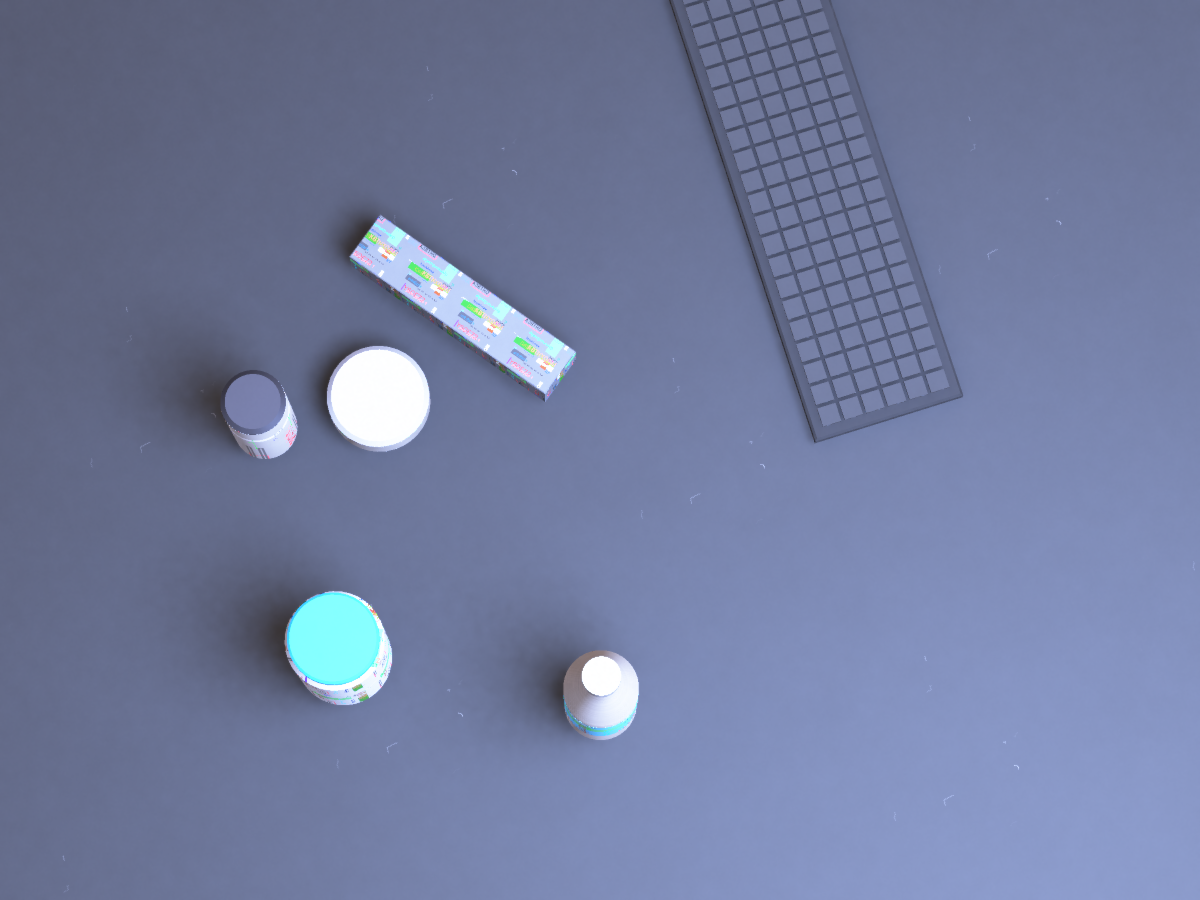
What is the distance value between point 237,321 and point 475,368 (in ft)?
0.670

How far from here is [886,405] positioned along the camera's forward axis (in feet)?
10.812

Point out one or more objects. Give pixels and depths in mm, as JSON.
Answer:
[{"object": "can", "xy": [378, 398], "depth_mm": 3274}, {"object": "jar", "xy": [338, 648], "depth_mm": 3123}]

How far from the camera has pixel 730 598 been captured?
328.4 cm

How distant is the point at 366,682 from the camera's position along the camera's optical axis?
316.2 centimetres

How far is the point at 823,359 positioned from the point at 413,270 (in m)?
0.350

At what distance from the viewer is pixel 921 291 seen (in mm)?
3311

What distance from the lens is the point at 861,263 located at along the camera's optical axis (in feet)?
10.874

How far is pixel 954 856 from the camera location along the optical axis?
10.665 feet

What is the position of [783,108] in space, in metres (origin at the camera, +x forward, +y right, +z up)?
(3.332, 0.155, 0.288)

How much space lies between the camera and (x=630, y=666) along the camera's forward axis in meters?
3.132

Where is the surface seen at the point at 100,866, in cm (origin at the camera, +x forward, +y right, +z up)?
(324.7, -41.1, -34.3)

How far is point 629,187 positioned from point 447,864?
0.590 metres

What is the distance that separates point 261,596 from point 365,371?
0.206m

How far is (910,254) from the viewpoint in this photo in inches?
130.54
